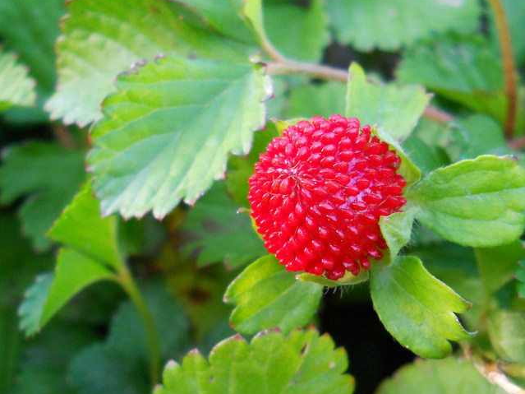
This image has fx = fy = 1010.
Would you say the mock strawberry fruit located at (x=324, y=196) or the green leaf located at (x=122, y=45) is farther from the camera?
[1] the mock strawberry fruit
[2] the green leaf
2
